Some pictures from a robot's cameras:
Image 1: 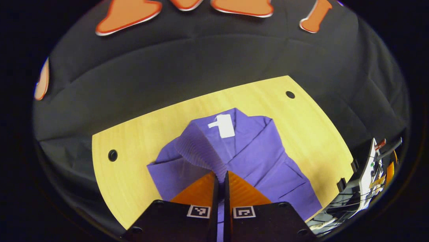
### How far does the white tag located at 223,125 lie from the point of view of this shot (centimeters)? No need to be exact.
46cm.

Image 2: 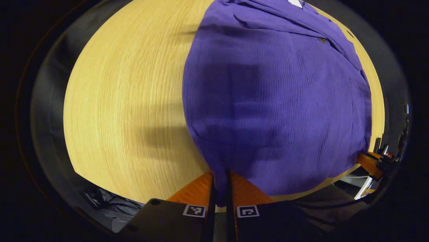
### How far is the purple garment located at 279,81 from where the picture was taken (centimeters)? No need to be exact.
13cm.

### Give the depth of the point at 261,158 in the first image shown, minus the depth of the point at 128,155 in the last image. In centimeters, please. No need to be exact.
25cm.

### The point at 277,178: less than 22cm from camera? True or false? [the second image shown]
True.

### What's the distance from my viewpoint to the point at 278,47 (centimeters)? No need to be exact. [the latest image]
12cm.

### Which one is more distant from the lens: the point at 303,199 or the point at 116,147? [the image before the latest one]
The point at 116,147.

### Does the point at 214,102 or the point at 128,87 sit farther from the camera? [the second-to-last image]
The point at 214,102.

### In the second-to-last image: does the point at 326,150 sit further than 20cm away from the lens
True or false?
True.

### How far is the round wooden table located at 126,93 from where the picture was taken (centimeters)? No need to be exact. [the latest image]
13cm.

